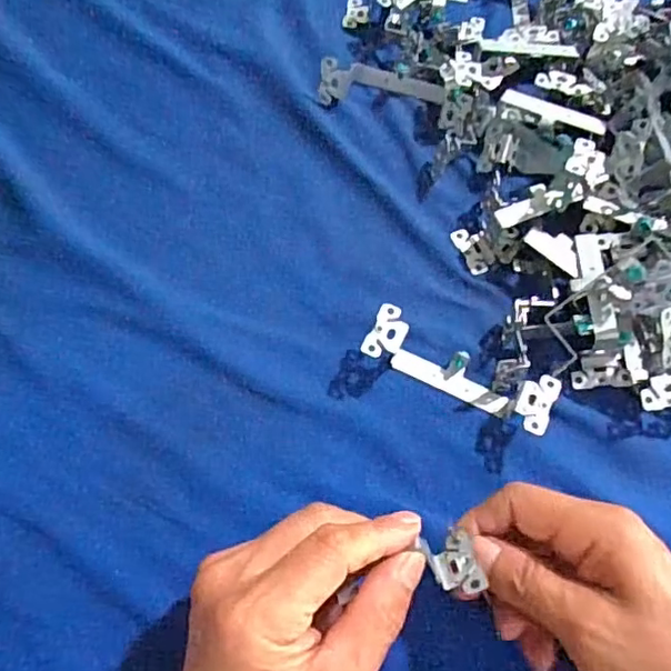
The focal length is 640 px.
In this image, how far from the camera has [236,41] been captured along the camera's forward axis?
472 millimetres

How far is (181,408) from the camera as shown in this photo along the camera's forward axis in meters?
0.363

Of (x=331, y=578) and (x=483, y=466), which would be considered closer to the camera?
(x=331, y=578)

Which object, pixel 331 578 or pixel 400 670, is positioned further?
pixel 400 670

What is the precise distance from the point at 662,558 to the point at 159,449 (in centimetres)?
25.0

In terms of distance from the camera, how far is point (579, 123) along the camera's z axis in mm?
406

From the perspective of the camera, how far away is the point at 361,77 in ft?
1.496

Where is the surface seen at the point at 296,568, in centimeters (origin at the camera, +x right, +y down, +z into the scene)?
(-1.5, 8.8, 24.0)

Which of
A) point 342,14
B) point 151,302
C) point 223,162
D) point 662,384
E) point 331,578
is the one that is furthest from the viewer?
point 342,14

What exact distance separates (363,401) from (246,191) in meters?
0.162

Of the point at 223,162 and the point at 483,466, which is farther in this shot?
the point at 223,162

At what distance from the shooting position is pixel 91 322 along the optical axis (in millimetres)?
383

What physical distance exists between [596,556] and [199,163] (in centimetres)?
33.2

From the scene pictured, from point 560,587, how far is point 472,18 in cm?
40.9

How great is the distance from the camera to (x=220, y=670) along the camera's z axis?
232 mm

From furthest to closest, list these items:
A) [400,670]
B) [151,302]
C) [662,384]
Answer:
[151,302] > [662,384] > [400,670]

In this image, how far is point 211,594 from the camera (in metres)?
0.247

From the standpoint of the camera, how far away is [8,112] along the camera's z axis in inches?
17.25

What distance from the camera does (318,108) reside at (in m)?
0.445

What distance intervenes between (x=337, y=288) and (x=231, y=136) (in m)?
0.138

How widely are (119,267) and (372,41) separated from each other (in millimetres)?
250

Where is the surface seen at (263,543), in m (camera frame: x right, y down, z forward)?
(-0.029, 0.086, 0.262)

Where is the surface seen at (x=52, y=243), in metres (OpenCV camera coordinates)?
(-0.179, -0.058, 0.402)
